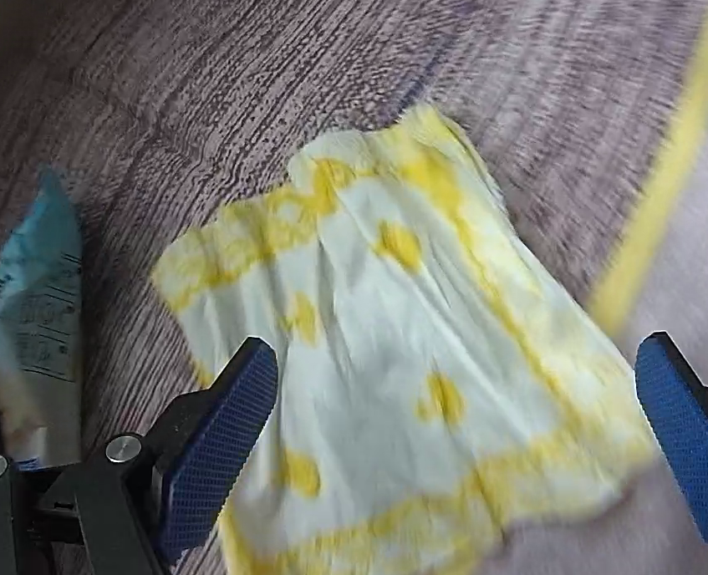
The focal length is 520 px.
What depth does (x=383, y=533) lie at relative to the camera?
14.5cm

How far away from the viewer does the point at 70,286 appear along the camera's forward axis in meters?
0.163

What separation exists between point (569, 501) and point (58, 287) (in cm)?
17.4

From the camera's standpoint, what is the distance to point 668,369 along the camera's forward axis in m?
0.090

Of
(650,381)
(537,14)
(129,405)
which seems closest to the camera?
(650,381)

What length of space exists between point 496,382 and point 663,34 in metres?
0.134

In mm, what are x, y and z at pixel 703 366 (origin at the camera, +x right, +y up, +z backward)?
(100, -27, -124)

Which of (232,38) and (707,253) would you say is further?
(232,38)

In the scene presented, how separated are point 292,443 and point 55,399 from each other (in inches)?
3.30

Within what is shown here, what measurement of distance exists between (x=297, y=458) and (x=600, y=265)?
10.9 centimetres

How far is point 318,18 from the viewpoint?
180 mm

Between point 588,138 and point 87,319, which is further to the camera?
point 87,319

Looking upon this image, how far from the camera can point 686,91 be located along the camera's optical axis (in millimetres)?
136

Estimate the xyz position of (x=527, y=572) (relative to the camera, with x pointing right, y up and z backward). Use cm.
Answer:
(4.6, -8.8, -13.2)

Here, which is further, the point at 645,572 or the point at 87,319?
the point at 87,319

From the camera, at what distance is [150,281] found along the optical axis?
0.181 m

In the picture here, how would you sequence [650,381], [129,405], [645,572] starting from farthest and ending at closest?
1. [129,405]
2. [645,572]
3. [650,381]

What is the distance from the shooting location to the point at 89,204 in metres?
0.198

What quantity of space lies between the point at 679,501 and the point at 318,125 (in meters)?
0.169

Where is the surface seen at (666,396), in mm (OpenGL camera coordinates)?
(62, -25, -90)

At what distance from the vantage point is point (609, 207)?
139 millimetres

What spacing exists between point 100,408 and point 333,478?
9.7cm

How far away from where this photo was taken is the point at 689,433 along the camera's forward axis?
0.078m
